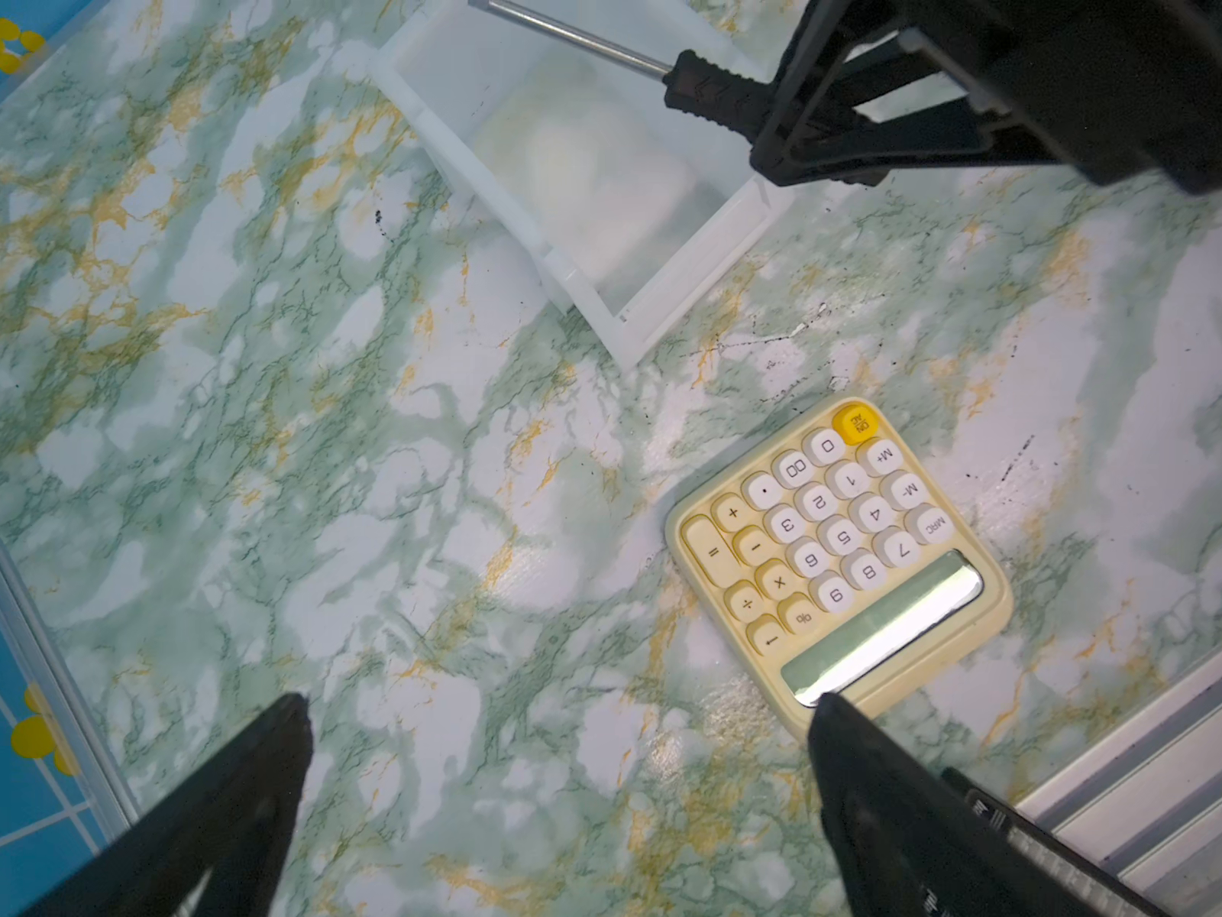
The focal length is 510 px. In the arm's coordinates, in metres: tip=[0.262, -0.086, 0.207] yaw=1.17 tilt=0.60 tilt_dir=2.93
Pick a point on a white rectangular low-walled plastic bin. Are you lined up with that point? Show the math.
White rectangular low-walled plastic bin: at (628, 192)
Going straight down, the gripper lands at: (593, 569)
Error right in the picture ≈ 0.024 m
Error up in the picture ≈ 0.206 m
Picture right, in the arm's axes = (cos(yaw), sin(yaw)) = (cos(1.17), sin(1.17)) = (0.390, 0.921)
Picture up, in the arm's axes = (-sin(yaw), cos(yaw)) = (-0.921, 0.390)
Move = error right × picture right + error up × picture up = 0.024 × (0.390, 0.921) + 0.206 × (-0.921, 0.390) = (-0.180, 0.102) m
New position = tip + move = (0.262, -0.086) + (-0.180, 0.102) = (0.082, 0.016) m
Distance to move = √((-0.180)² + 0.102²) = 0.207 m
Lined up (within 0.02 m)? 0.207 ≥ 0.02, so no
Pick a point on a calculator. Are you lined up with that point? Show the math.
Calculator: at (852, 587)
Going straight down, the gripper lands at: (593, 569)
Error right in the picture ≈ 0.129 m
Error up in the picture ≈ -0.004 m
Picture right, in the arm's axes = (cos(yaw), sin(yaw)) = (cos(1.17), sin(1.17)) = (0.390, 0.921)
Picture up, in the arm's axes = (-sin(yaw), cos(yaw)) = (-0.921, 0.390)
Move = error right × picture right + error up × picture up = 0.129 × (0.390, 0.921) + (-0.004) × (-0.921, 0.390) = (0.054, 0.117) m
New position = tip + move = (0.262, -0.086) + (0.054, 0.117) = (0.316, 0.031) m
Distance to move = √(0.054² + 0.117²) = 0.129 m
Lined up (within 0.02 m)? 0.129 ≥ 0.02, so no
